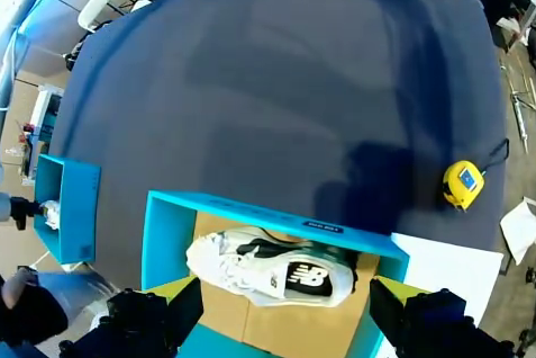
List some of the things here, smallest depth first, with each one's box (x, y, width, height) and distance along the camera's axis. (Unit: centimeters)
1. yellow tape measure: [443, 138, 66, 73], 29.7 cm
2. white sneaker: [187, 226, 168, 81], 33.2 cm

